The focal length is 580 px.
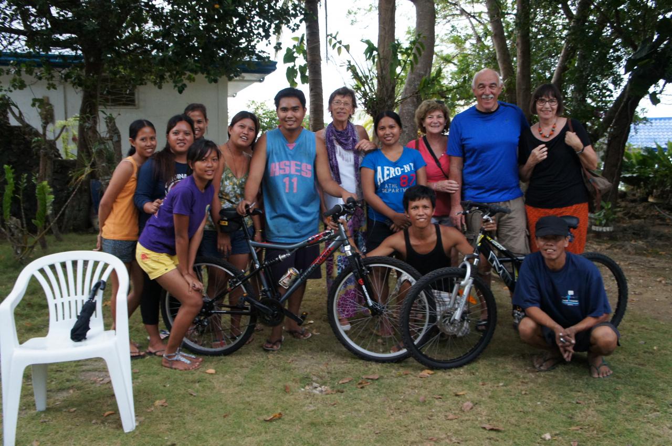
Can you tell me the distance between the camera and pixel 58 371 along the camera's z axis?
401 centimetres

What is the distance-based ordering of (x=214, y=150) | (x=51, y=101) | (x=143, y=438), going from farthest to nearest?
(x=51, y=101) > (x=214, y=150) > (x=143, y=438)

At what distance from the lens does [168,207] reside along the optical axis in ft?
12.7

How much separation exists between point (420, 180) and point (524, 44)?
677 centimetres

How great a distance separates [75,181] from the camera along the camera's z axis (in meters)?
9.33

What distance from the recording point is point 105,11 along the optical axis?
22.8ft

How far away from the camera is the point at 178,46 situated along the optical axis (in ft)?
22.3

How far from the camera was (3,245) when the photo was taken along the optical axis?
8508mm

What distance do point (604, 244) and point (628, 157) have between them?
5764 mm

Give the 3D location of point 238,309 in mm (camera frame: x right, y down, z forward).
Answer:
(-718, 637, 4309)

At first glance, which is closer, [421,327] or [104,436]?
[104,436]

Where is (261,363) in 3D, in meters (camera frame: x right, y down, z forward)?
(-0.53, 1.01, 4.18)

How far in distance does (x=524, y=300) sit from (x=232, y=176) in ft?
7.49

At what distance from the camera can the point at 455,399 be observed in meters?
3.54

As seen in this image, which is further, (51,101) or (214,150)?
(51,101)

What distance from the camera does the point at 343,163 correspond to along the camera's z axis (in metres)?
4.70

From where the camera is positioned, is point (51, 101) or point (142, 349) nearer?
point (142, 349)

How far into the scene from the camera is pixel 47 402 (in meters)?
3.53

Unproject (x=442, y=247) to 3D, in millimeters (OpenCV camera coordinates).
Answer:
(787, 185, 4324)

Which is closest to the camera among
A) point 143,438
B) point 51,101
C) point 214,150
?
point 143,438

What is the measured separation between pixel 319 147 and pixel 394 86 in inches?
65.4

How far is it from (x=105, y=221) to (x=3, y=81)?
943 cm

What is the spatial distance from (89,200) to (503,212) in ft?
25.2
